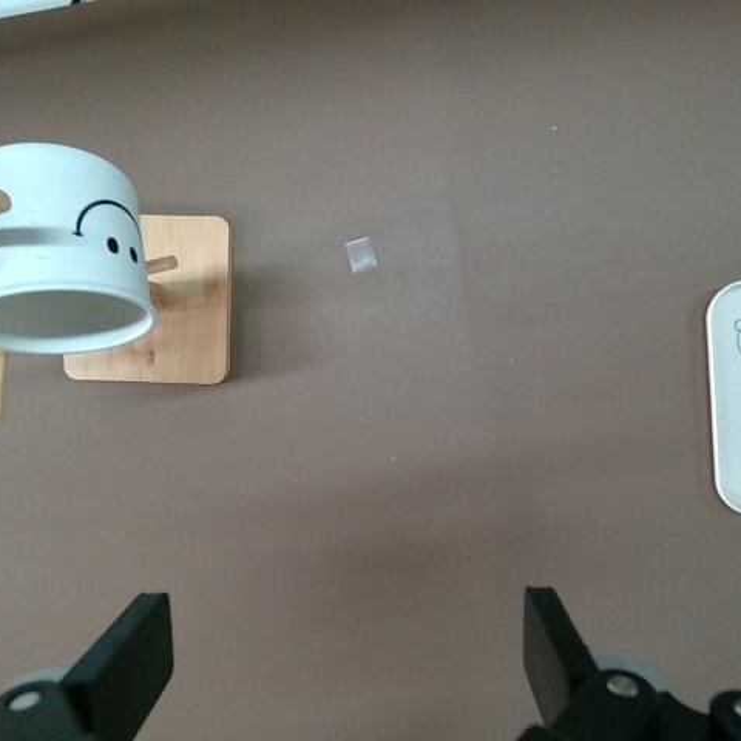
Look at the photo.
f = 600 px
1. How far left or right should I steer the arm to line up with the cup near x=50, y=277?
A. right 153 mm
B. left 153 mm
B
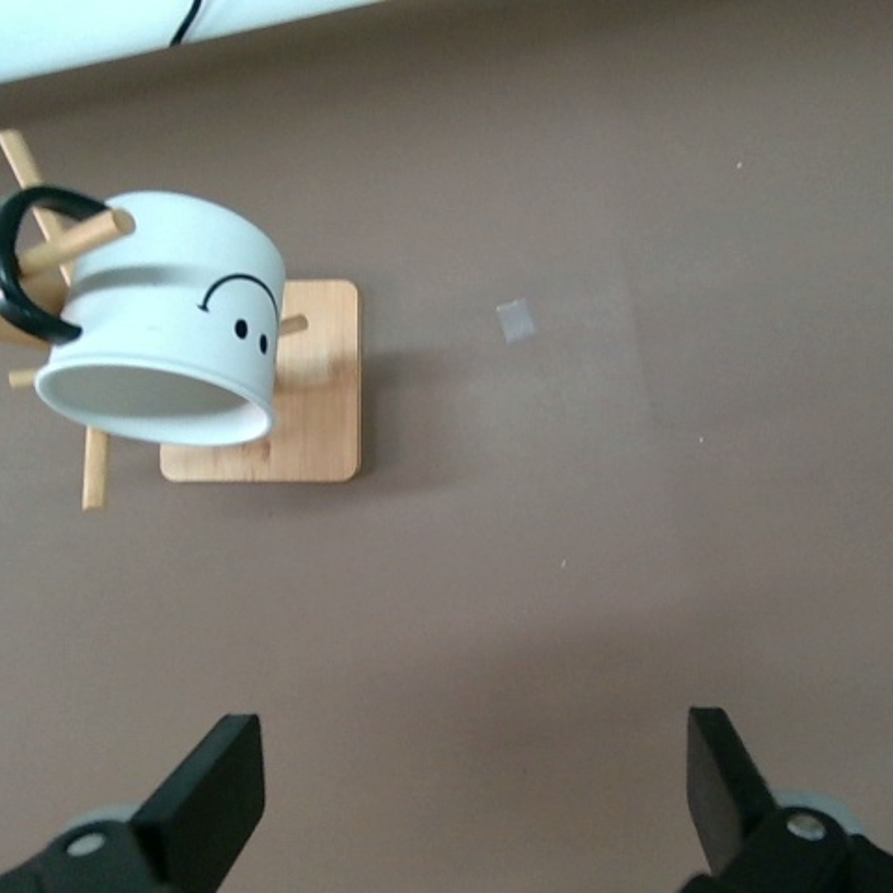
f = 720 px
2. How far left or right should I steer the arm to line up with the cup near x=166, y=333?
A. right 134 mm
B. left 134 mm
B
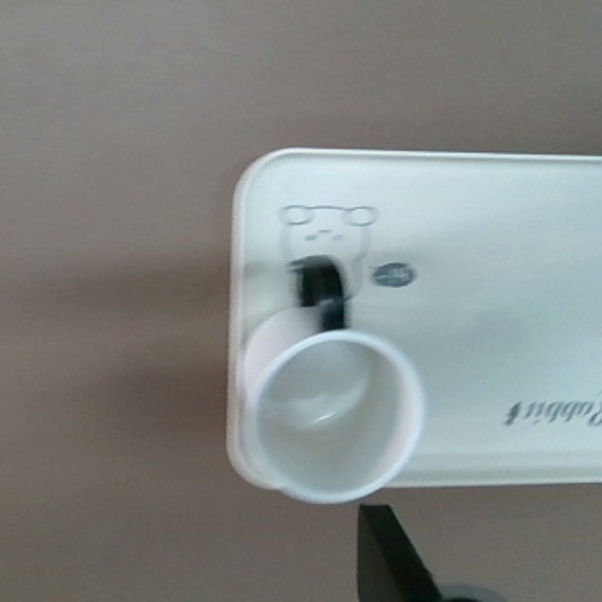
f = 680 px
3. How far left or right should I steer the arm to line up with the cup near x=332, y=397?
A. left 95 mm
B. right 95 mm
B
